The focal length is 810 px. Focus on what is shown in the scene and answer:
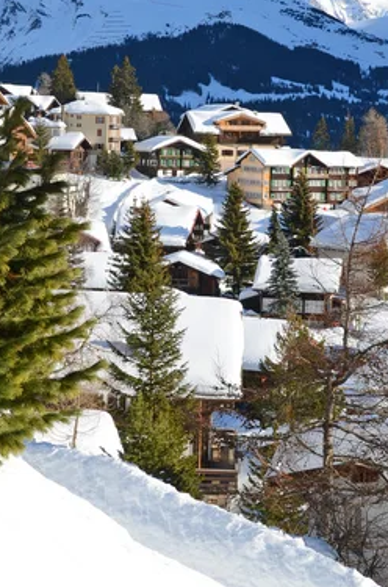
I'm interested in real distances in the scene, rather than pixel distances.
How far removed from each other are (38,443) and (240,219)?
41.1 m

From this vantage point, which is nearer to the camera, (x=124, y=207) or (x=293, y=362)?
(x=293, y=362)

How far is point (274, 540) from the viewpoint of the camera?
582 inches

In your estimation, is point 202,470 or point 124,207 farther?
point 124,207

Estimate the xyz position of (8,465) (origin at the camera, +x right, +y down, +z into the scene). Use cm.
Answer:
(-261, 241, 1150)

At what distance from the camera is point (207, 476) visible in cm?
2996

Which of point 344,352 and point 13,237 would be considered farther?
point 344,352

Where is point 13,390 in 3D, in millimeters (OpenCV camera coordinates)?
(-2380, 1274, 10695)

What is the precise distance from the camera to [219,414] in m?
33.5

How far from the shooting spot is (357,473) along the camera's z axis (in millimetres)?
25500

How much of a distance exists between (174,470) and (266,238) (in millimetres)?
47738

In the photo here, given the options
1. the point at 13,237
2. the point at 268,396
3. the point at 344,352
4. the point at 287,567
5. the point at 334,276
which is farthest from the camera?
the point at 334,276

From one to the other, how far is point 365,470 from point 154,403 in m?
7.36

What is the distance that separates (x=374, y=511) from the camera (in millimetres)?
25100

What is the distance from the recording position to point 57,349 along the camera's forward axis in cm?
1111

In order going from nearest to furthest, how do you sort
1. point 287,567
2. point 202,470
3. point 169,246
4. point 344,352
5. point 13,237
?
point 13,237 < point 287,567 < point 344,352 < point 202,470 < point 169,246

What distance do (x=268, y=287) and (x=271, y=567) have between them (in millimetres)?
38266

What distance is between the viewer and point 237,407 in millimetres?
37701

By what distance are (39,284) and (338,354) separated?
347 inches

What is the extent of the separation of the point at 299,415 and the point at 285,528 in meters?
2.92

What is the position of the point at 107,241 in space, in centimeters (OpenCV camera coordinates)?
(-595, -354, 5523)

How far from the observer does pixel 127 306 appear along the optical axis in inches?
1465

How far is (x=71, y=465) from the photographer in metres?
17.9
